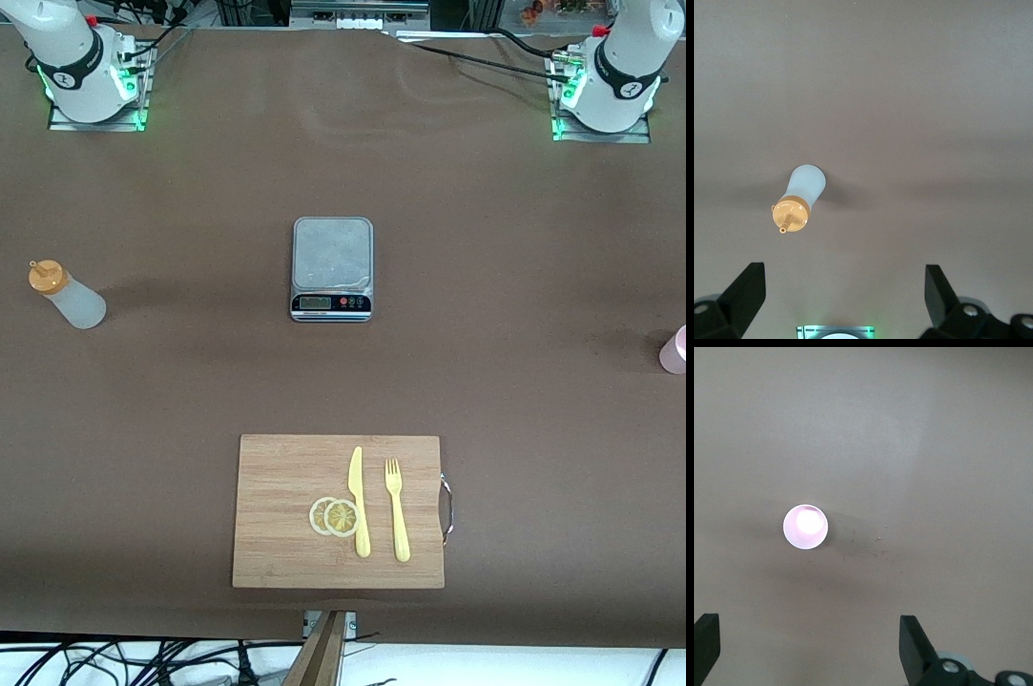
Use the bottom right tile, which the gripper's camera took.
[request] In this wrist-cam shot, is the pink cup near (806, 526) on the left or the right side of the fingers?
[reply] left
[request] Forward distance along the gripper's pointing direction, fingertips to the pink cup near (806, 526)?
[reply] ~0.431 m
